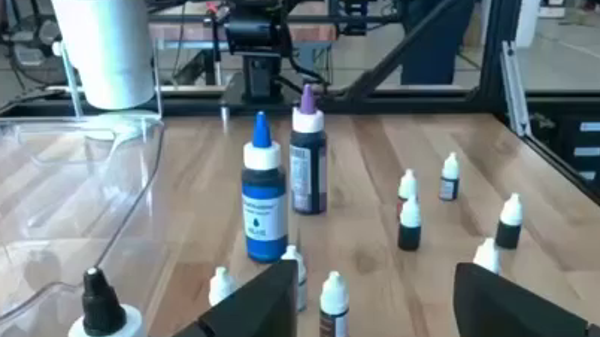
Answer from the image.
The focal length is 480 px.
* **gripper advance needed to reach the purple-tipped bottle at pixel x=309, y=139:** 332 mm
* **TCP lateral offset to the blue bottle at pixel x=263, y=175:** Left 69 mm
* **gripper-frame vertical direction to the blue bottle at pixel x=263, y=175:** Down
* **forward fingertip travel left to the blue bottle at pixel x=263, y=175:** 250 mm
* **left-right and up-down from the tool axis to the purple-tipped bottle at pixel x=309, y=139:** Left 39 mm, down 39 mm
